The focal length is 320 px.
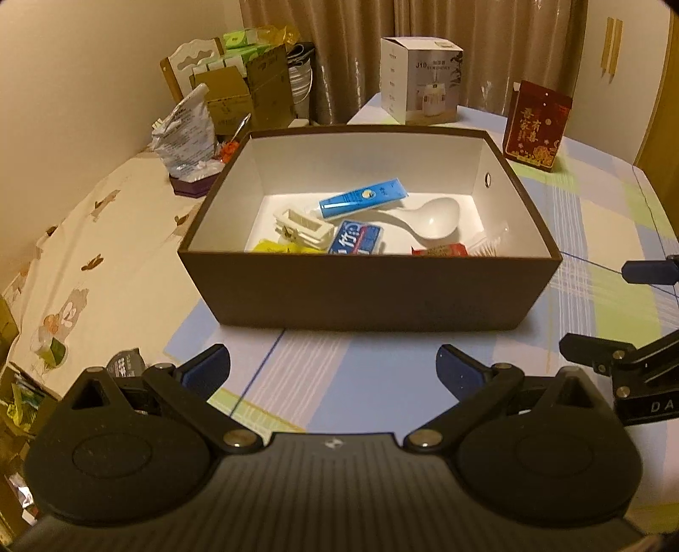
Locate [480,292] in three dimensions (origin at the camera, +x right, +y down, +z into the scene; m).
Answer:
(0.131, 0.020, 0.260)

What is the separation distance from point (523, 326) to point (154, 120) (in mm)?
1798

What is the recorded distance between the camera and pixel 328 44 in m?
1.406

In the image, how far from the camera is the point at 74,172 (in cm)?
105.7

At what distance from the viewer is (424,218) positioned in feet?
1.356

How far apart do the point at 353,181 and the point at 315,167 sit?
0.062 m

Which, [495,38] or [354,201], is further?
[495,38]

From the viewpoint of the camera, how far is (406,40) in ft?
1.645

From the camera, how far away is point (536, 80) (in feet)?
3.616

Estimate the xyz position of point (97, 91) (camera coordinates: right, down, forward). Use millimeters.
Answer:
(-1102, -829, 988)

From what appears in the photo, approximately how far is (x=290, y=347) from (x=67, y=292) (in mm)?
976

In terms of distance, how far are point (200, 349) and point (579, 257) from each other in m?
0.526

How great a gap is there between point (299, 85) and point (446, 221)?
1.366 m

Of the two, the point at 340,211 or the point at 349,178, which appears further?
the point at 349,178

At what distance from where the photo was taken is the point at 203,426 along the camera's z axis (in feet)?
0.206

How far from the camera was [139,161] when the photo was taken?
126.9 centimetres

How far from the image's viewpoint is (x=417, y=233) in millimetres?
398

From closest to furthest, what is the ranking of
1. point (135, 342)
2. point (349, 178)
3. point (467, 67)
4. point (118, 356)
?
point (349, 178) < point (118, 356) < point (135, 342) < point (467, 67)

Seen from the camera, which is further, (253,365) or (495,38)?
(495,38)

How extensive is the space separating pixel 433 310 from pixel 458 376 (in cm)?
17.8

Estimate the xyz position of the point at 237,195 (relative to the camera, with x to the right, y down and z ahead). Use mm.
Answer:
(-124, -95, 389)

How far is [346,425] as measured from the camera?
10.39 inches

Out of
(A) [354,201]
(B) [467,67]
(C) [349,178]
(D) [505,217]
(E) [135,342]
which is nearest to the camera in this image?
(D) [505,217]
